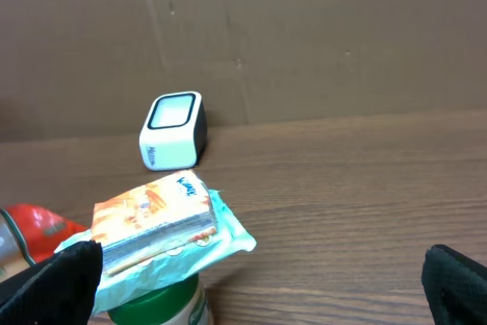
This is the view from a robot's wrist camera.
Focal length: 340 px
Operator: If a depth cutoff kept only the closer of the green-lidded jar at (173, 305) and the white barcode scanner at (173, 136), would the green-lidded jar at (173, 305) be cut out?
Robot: No.
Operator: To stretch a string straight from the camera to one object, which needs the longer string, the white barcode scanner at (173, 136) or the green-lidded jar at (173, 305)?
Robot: The white barcode scanner.
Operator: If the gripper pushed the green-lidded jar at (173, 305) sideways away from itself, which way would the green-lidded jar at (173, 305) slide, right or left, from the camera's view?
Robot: Left.
